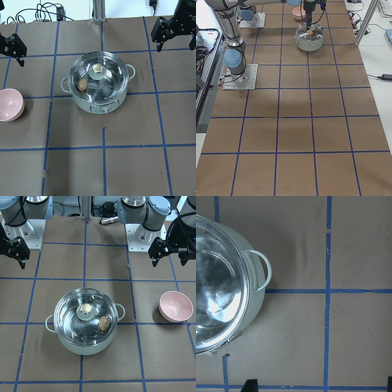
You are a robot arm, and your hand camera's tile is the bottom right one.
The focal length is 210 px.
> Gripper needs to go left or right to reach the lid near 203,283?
left
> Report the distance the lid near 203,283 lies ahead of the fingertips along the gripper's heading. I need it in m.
0.298 m
